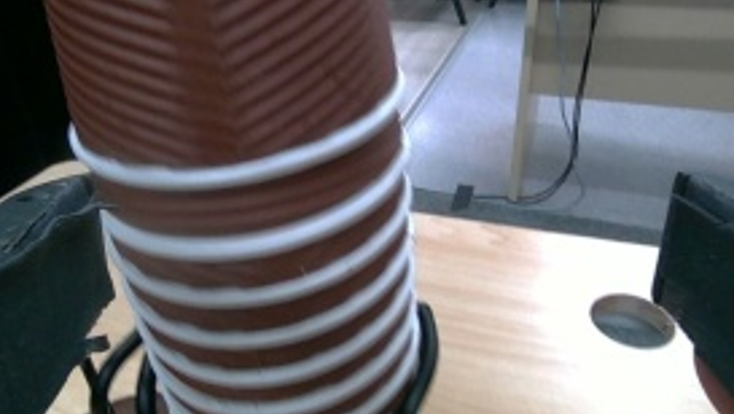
Operator: Say which is nearer to the lens: the point at <665, 122> or the point at <592, 192>.
Robot: point at <592, 192>
Operator: In three-dimensional space, how far apart are the point at <264, 237> and the point at <541, 243> (m)? Round it. Number only.
Robot: 0.4
Operator: Looking at this photo, is the point at <541, 243> or the point at <9, 173> farther from where the picture was taken?
Robot: point at <9, 173>
